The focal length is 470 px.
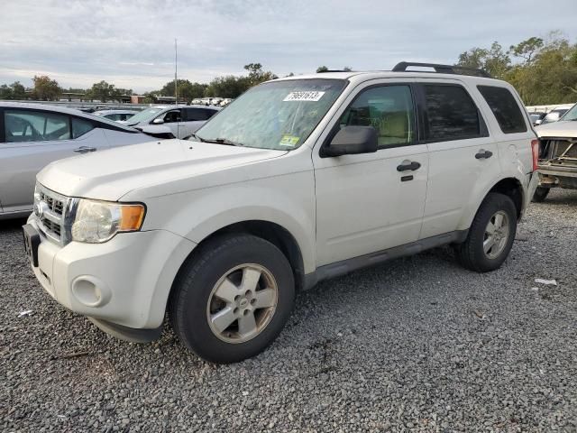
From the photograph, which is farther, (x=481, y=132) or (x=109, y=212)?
(x=481, y=132)

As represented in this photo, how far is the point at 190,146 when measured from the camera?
344cm

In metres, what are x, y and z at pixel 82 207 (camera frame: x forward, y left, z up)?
(2.51, 1.11, 0.05)

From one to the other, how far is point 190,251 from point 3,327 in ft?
5.77

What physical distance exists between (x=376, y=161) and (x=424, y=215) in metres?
0.75

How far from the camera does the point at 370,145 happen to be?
301 cm

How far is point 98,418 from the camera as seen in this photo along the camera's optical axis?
2416 millimetres

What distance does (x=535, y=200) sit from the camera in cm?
848

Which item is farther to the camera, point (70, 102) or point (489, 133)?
point (70, 102)

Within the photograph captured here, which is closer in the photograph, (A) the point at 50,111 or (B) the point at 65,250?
(B) the point at 65,250

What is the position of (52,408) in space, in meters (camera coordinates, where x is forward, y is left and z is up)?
(2.47, 1.25, -1.02)

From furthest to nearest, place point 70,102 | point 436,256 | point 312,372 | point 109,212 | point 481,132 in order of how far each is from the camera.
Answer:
point 70,102 > point 436,256 > point 481,132 > point 312,372 > point 109,212

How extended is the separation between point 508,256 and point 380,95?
2587 millimetres

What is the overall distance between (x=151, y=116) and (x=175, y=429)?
10922 mm

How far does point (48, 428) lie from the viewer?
2.33m

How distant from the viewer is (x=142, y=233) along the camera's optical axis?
7.98 ft

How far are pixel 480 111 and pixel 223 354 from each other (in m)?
3.15

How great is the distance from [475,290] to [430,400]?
6.08 ft

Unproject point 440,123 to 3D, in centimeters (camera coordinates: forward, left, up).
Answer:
(393, -128, 79)

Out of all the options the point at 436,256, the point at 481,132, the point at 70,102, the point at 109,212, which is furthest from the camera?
the point at 70,102

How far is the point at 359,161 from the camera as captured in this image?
3275 mm

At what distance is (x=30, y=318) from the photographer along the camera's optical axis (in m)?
3.45

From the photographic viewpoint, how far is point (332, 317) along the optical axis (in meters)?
3.61
